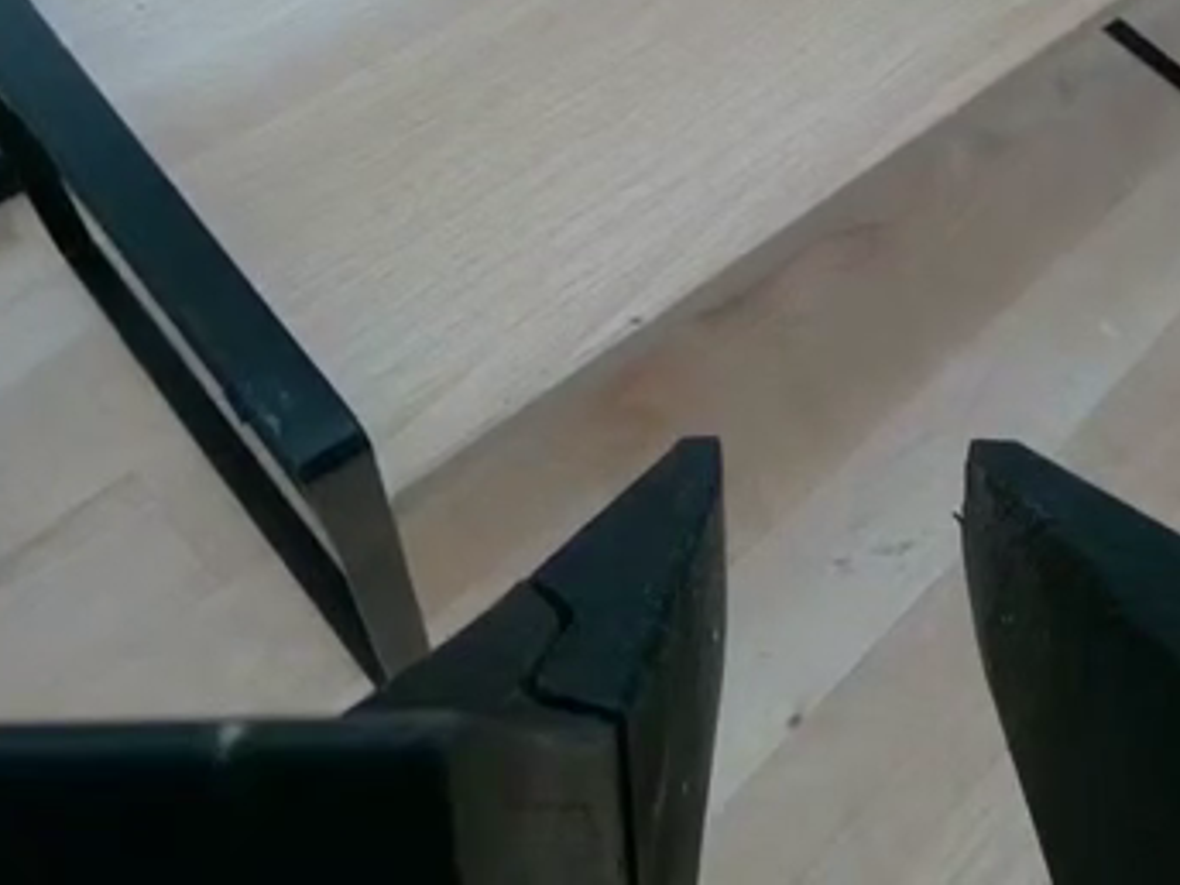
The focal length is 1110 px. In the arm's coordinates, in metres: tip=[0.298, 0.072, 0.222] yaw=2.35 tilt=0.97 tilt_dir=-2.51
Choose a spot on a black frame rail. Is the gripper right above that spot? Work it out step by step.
Black frame rail: at (217, 351)
Going straight down, the gripper lands at: (601, 831)
Error right in the image: about -0.077 m
Error up in the image: about 0.038 m
Image right, in the arm's axes = (cos(yaw), sin(yaw)) = (cos(2.35), sin(2.35)) = (-0.703, 0.711)
Image up, in the arm's axes = (-sin(yaw), cos(yaw)) = (-0.711, -0.703)
Move = error right * image right + error up * image up = -0.077 * (-0.703, 0.711) + 0.038 * (-0.711, -0.703) = (0.027, -0.081) m
New position = tip + move = (0.298, 0.072) + (0.027, -0.081) = (0.325, -0.009) m
Distance to move = sqrt(0.027^2 + (-0.081)^2) = 0.085 m
Lined up (within 0.02 m)? 0.085 >= 0.02, so no
